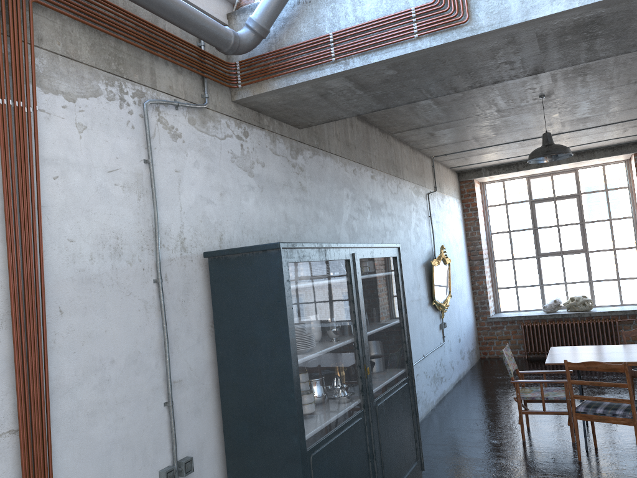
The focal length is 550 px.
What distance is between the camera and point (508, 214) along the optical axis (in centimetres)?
1193

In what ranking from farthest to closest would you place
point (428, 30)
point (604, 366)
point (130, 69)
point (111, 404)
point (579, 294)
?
point (579, 294), point (604, 366), point (428, 30), point (130, 69), point (111, 404)

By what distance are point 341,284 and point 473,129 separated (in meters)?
4.64

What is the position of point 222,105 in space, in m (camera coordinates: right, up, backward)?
(-0.70, 0.97, -4.00)

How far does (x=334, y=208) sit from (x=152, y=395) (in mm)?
3014

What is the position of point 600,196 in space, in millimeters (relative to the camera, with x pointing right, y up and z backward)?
(5713, 863, -11172)

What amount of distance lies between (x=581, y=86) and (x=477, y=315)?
6.16 m

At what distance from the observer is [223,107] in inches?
158

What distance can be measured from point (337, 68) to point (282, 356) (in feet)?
6.38

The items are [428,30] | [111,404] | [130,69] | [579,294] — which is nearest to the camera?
[111,404]

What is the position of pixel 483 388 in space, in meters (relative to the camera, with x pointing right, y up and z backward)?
(2.62, -2.38, -8.80)

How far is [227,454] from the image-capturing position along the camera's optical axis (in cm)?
346

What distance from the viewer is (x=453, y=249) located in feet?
34.0

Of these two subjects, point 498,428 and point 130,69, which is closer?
point 130,69

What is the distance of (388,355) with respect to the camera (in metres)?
4.87

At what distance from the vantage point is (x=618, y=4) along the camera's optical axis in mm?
3111

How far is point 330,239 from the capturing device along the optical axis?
541 cm

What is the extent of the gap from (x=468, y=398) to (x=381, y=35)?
623cm

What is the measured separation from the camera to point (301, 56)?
3.83 m

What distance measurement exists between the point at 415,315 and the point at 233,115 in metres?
4.54

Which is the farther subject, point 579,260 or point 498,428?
point 579,260

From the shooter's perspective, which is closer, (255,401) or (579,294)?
(255,401)

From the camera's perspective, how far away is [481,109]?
685cm
